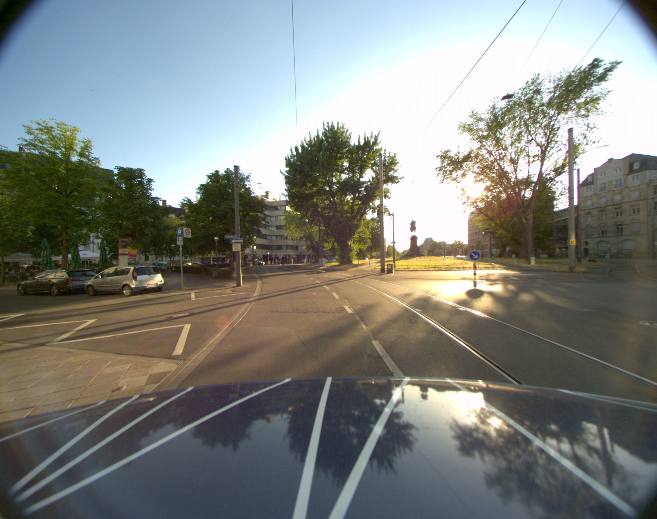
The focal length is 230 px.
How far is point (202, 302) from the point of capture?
10131 mm

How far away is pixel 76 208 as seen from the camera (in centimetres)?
1815

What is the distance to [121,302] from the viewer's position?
33.9 feet

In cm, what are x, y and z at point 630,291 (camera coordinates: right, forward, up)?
(1170, 899, -116)

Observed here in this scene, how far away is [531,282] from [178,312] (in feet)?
53.9

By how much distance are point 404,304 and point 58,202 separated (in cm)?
2299

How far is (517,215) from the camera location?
34.3 m

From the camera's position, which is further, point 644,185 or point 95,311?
point 644,185

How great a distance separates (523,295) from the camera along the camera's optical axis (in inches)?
331

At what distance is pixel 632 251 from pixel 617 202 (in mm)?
12719

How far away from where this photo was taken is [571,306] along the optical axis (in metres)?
6.51

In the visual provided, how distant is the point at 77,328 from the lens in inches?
257

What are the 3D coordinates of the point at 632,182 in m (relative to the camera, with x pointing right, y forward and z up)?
(72.42, 55.14, 18.99)

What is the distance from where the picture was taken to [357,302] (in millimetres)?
8326

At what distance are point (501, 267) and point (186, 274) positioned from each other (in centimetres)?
3511

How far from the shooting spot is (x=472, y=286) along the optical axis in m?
11.1

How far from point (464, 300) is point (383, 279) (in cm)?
785

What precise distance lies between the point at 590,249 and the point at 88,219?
101 metres

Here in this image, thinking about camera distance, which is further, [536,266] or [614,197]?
[614,197]

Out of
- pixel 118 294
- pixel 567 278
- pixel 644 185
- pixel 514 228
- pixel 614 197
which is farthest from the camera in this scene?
pixel 614 197

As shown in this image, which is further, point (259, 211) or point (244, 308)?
point (259, 211)

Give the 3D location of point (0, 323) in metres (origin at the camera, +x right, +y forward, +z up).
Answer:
(-10.25, 7.17, -1.91)

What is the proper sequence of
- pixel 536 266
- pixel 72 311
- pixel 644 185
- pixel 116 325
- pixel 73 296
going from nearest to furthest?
pixel 116 325 → pixel 72 311 → pixel 73 296 → pixel 536 266 → pixel 644 185
